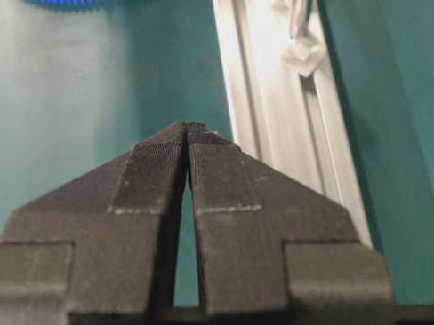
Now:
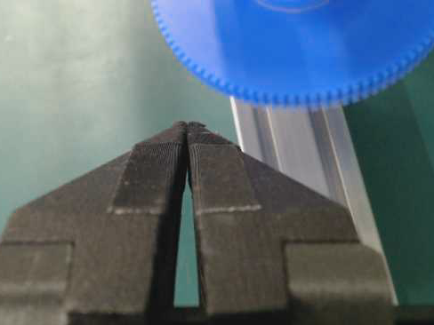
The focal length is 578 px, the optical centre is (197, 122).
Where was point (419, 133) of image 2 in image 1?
[418, 139]
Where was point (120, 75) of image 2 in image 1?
[113, 65]
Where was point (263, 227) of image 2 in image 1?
on the gripper
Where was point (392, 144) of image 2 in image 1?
[390, 149]
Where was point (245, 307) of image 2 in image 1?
on the gripper
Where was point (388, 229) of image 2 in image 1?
[382, 237]
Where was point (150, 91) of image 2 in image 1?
[144, 82]
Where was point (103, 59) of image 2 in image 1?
[95, 47]
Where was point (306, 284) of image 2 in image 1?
on the gripper
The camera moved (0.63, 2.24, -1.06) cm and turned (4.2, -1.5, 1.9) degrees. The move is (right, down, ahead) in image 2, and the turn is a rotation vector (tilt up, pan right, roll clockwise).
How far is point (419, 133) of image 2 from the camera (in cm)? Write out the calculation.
Same point in image 1: (418, 139)
Lens distortion: small
Corrected for the turn = (418, 139) rotated by (-4.2, 1.5, -1.9) degrees = (438, 174)
Disparity in y = 174 - 133 = 41 px
Pixels from centre = 174 - 122 = 52 px
Depth = (focal length * move down - pixels from centre * move ahead) / disparity = (578 * 2.24 - 52 * (-1.06)) / 41 = (1294.72 - (-55.12)) / 41 = 1349.84 / 41 = 32.9 cm
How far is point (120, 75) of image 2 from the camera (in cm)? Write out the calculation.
Same point in image 1: (113, 65)
Lens distortion: small
Corrected for the turn = (113, 65) rotated by (-4.2, 1.5, -1.9) degrees = (128, 110)
Disparity in y = 110 - 75 = 35 px
Pixels from centre = 110 - 122 = -12 px
Depth = (focal length * move down - pixels from centre * move ahead) / disparity = (578 * 2.24 - (-12) * (-1.06)) / 35 = (1294.72 - 12.72) / 35 = 1282 / 35 = 36.6 cm
